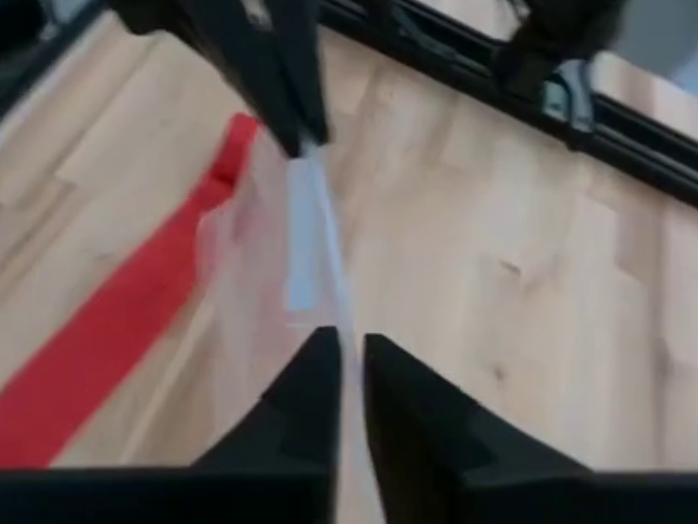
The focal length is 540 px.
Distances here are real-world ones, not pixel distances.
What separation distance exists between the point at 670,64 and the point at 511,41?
229.9cm

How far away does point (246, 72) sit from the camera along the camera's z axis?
0.367 ft

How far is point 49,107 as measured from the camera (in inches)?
14.96

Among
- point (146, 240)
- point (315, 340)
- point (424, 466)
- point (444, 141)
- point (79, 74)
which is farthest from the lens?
point (444, 141)

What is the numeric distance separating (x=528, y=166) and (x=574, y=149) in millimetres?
68

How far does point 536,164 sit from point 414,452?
0.50 meters

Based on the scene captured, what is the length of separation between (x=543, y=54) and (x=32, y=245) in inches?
17.50

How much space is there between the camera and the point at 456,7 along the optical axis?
59.5 cm

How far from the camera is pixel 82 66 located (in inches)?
15.99

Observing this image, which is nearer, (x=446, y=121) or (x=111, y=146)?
(x=111, y=146)

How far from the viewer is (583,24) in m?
0.45

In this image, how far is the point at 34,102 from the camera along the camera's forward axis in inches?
14.87

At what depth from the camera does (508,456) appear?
0.204ft

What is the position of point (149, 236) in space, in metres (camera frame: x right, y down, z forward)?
(-0.137, -0.017, 0.359)

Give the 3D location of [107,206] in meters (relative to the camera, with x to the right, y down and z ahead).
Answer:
(-0.167, -0.038, 0.361)

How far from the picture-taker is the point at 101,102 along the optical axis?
1.300 feet

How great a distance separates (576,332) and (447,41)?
0.997 ft

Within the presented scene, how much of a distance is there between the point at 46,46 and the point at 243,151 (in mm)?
193

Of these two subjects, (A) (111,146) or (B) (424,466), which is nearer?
(B) (424,466)

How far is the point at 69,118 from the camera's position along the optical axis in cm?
38.2

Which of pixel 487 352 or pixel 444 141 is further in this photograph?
pixel 444 141

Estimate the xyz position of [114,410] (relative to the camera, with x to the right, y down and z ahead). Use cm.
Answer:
(-13.8, 8.7, 30.5)

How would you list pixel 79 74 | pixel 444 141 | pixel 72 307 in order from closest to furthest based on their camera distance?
1. pixel 72 307
2. pixel 79 74
3. pixel 444 141
